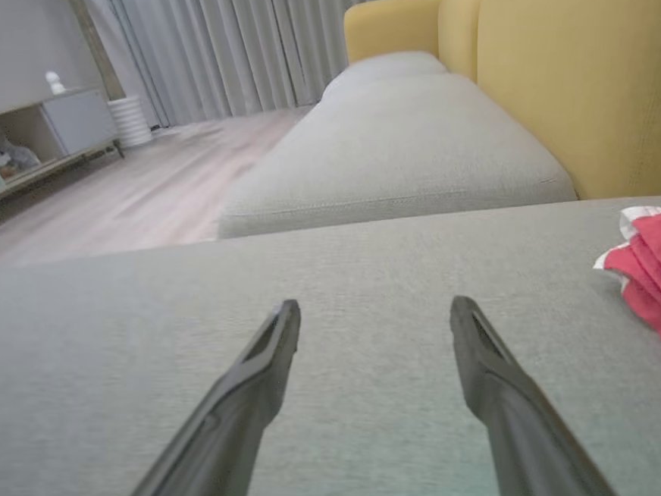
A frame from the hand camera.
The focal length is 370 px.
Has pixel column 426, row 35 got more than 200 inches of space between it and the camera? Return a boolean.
false
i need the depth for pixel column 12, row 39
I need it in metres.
I'd say 2.566 metres.
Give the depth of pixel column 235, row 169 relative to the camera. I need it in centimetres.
It's roughly 209.6 centimetres from the lens.
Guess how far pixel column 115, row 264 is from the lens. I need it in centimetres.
The depth is 41.4 centimetres.
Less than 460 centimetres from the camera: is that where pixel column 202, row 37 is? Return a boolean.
true
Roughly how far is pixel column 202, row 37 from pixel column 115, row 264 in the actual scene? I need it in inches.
The distance is about 144.1 inches.
